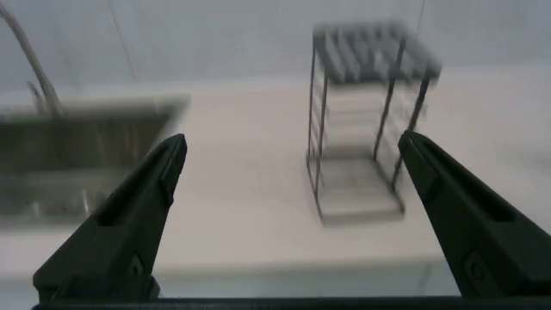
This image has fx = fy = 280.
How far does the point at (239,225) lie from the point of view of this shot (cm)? 39.2 centimetres
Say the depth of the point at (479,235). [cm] 8.0 centimetres
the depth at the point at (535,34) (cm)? 70.7 centimetres
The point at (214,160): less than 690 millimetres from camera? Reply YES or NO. YES
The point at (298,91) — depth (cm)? 76.0 centimetres
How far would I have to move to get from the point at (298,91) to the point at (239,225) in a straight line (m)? 0.473 metres
